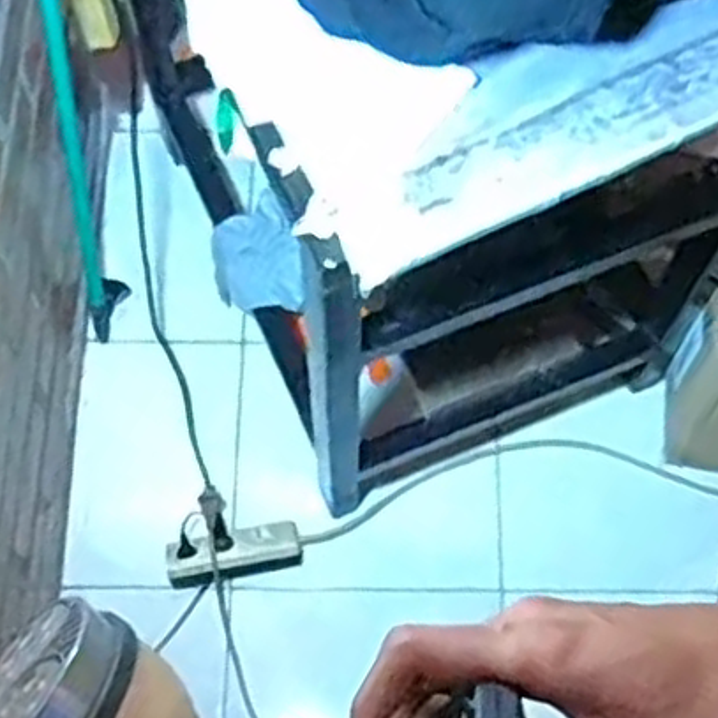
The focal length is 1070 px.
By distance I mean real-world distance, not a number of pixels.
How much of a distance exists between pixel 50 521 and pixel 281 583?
339 millimetres

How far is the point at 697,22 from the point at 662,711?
0.83m

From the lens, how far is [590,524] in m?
1.59

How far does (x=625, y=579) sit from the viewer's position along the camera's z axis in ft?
5.19

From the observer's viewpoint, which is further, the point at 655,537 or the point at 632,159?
the point at 655,537

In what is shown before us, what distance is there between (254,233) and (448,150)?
0.68 metres

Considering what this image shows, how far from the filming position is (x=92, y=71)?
1.79 meters

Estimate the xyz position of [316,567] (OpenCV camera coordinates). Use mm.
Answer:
(-61, 307, 1556)

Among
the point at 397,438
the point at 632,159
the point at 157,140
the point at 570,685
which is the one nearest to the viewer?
the point at 570,685

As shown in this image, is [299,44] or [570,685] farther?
[299,44]

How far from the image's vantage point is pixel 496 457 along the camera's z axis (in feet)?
5.22

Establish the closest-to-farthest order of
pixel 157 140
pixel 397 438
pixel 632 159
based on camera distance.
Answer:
pixel 632 159
pixel 397 438
pixel 157 140

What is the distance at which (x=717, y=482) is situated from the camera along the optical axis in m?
1.59

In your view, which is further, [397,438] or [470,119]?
[397,438]

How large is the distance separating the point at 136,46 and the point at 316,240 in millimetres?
753

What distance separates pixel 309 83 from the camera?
1006mm

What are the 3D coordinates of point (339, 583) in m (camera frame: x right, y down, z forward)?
(-0.028, 0.331, 1.557)

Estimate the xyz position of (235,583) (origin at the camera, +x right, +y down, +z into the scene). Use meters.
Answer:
(-0.179, 0.327, 1.538)

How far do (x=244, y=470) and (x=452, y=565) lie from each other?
34.1 cm

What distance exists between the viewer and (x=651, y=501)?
1.59m

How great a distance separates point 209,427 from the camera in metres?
1.62

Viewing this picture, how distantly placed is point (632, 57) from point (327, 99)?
27.8 centimetres

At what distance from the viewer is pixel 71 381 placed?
5.286 feet
